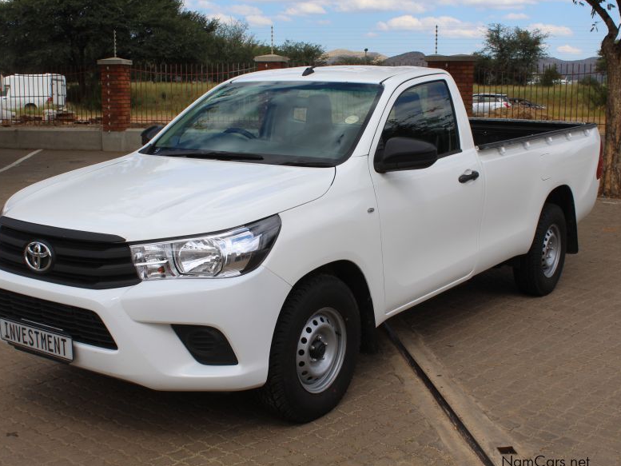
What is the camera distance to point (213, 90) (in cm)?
585

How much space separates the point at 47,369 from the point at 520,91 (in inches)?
696

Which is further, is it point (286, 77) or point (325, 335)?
point (286, 77)

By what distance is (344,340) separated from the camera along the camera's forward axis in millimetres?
4401

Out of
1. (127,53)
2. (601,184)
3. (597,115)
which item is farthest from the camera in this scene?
(127,53)

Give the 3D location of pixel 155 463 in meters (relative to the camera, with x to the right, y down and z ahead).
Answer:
(-0.74, 1.10, 3.85)

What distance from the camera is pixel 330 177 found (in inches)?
172

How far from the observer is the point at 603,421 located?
4.35 metres

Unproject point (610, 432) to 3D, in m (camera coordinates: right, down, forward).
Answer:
(1.57, 1.04, 4.21)

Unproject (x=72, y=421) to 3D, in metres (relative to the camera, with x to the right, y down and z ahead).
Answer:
(-1.28, 1.02, 4.34)

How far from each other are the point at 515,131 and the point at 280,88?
3.33 m

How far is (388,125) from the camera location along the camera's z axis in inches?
194

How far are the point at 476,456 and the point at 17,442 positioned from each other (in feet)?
7.58

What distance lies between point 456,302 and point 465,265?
1.33 meters

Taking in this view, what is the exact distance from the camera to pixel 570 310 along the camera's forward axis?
21.3 feet

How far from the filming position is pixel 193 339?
3.73 m

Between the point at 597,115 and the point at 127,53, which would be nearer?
the point at 597,115

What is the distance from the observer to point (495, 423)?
4331 mm

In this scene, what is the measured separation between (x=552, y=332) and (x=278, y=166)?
8.59ft

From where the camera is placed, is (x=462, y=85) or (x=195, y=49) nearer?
(x=462, y=85)

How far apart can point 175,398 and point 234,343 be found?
1117 millimetres

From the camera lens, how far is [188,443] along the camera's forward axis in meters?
4.07

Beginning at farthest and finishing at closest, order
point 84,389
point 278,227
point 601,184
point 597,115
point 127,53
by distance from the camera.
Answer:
1. point 127,53
2. point 597,115
3. point 601,184
4. point 84,389
5. point 278,227
